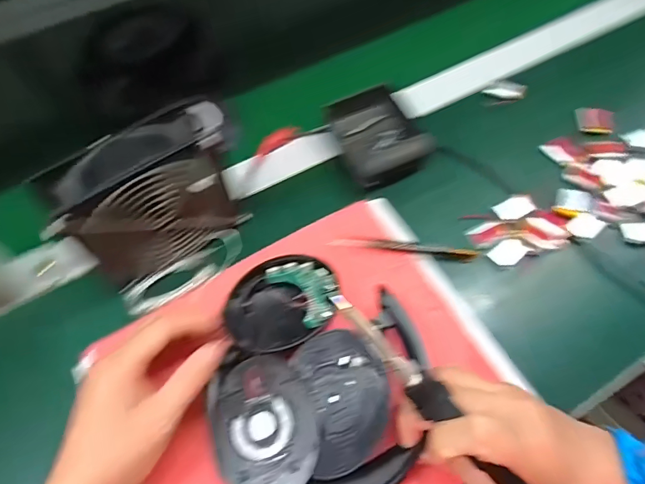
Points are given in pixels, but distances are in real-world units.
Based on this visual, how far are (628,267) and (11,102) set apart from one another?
876mm

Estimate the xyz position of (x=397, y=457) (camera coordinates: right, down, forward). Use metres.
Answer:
(0.048, 0.139, 0.274)

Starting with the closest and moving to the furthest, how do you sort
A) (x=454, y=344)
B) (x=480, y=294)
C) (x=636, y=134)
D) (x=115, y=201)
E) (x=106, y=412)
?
(x=106, y=412) < (x=115, y=201) < (x=454, y=344) < (x=480, y=294) < (x=636, y=134)

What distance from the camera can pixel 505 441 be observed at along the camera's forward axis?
212mm

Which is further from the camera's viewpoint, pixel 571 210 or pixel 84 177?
pixel 571 210

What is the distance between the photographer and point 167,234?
336mm

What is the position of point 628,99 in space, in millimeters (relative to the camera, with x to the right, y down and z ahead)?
(605, -282, 840)

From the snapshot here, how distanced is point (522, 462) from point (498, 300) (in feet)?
0.58

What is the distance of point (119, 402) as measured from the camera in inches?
9.69

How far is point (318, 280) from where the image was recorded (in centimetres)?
33.4

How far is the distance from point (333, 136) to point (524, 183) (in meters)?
0.19

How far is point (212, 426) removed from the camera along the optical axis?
28.1 cm

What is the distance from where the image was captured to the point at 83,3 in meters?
0.76

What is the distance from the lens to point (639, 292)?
0.36 meters

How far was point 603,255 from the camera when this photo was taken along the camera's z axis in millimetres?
374

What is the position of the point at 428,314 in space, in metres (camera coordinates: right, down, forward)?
(0.085, 0.058, 0.339)

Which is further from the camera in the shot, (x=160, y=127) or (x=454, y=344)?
(x=454, y=344)

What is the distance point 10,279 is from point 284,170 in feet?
0.82

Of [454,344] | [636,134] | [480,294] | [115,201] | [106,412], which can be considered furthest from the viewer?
[636,134]

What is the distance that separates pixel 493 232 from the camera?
1.254 ft

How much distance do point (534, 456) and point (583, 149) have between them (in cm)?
32.7

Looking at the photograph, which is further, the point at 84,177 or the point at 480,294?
the point at 480,294

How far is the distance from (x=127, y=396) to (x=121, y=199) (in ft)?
0.40
